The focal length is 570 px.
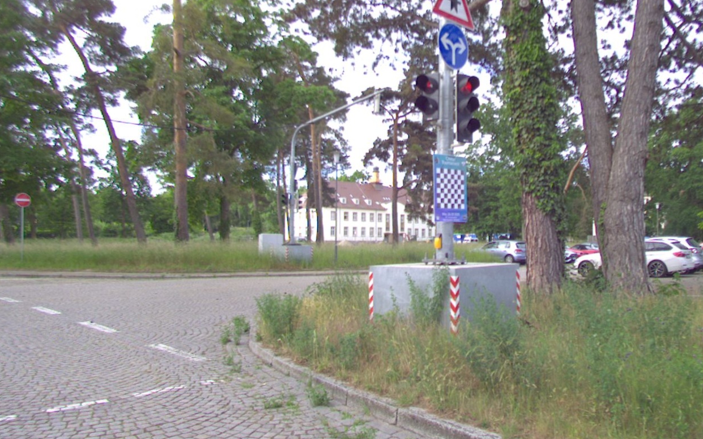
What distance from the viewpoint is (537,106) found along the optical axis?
936 cm

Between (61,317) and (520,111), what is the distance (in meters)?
9.39

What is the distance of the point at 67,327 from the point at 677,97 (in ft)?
43.3

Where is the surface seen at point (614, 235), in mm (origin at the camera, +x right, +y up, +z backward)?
(4487, -262, -9188)

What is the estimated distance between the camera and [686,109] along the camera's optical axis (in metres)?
13.2

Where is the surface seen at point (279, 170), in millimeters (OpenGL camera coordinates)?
(-8137, 5524, -67243)

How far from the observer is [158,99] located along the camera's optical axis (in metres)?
28.0

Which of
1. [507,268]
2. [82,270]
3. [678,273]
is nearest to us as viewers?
[507,268]

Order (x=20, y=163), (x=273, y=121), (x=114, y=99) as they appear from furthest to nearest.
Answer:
(x=273, y=121), (x=114, y=99), (x=20, y=163)

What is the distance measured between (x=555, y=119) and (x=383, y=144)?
33.0 meters

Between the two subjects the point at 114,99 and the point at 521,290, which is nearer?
the point at 521,290

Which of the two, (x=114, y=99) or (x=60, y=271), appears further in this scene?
(x=114, y=99)

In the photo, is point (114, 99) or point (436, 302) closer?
point (436, 302)

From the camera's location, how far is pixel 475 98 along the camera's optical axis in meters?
6.98

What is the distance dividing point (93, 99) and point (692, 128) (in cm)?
2985

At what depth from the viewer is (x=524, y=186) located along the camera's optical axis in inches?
375

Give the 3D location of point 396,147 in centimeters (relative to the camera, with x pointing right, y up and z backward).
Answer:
(337, 502, -4080)

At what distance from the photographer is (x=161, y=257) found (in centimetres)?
2651

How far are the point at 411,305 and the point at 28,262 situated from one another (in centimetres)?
2529

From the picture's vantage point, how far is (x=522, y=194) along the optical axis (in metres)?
9.67

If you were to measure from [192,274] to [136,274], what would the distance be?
227cm

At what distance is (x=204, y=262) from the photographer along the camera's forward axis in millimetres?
25591

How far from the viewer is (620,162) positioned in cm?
942
